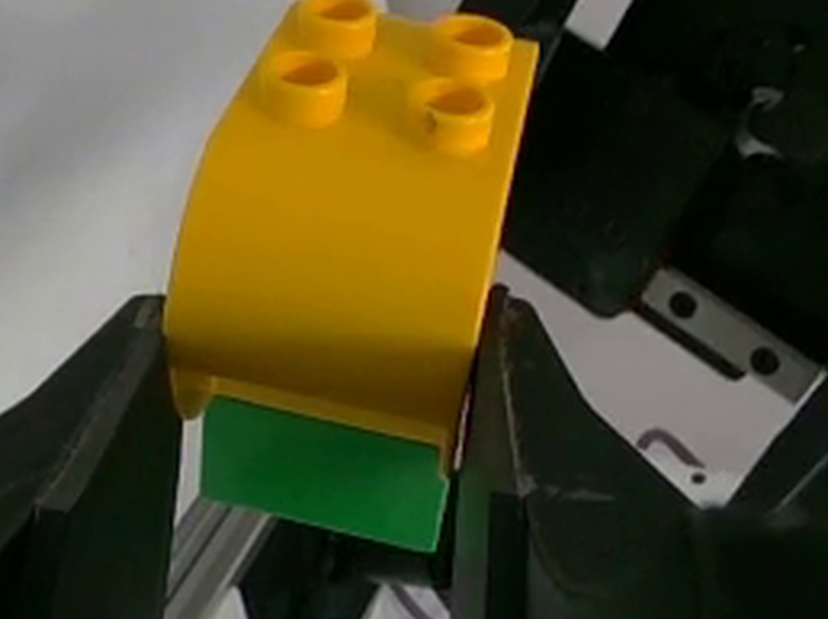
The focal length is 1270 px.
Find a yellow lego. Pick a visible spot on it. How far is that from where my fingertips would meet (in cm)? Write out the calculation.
Where the fingertips would meet: at (282, 332), depth: about 14.9 cm
Yellow lego: at (345, 213), depth: about 12.7 cm
Ahead = object depth - fingertip depth = 12.7 - 14.9 = -2.2 cm
Right of the fingertips: about 0.7 cm
Down from the fingertips: about -1.4 cm
Total distance = sqrt(ahead^2 + right^2 + down^2) = sqrt((-2.2)^2 + 0.7^2 + (-1.4)^2) = 2.7 cm
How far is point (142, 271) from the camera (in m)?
0.52
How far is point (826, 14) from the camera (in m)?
0.24
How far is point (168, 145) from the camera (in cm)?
53.9
